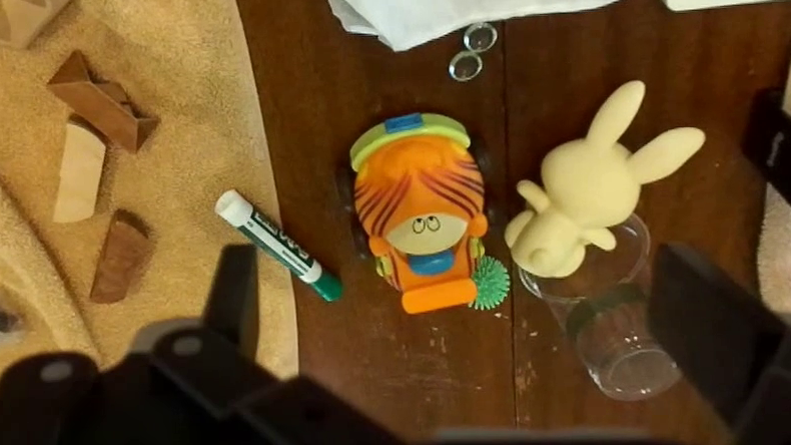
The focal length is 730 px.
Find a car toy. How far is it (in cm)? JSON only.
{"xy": [420, 196], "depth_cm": 42.1}
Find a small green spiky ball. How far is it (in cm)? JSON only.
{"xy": [492, 283], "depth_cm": 50.2}
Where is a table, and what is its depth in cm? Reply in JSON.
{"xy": [374, 378], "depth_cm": 59.7}
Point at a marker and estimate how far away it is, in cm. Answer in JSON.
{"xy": [277, 244], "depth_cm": 48.8}
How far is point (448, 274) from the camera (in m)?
0.465
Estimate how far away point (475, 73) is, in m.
0.434
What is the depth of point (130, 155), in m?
0.456
